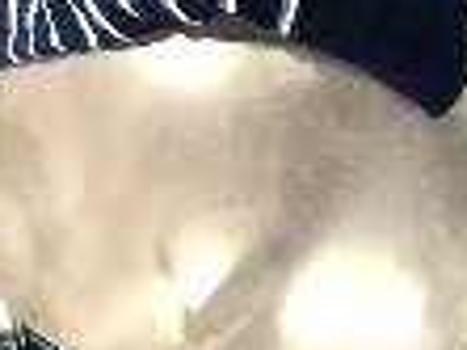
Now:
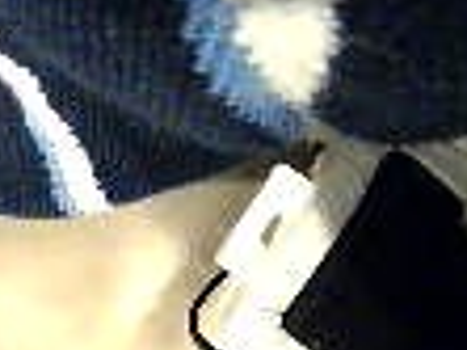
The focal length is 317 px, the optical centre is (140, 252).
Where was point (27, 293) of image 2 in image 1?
[187, 108]
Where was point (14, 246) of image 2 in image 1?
[191, 61]
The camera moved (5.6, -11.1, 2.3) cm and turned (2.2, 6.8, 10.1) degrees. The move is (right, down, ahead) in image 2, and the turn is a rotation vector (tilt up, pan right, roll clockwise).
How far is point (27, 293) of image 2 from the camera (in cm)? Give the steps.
Match in image 1: (187, 108)
Lens distortion: too large to triangulate
Depth ≈ 17.5 cm
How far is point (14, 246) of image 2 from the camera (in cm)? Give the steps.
Match in image 1: (191, 61)
Lens distortion: too large to triangulate
Depth ≈ 16.1 cm
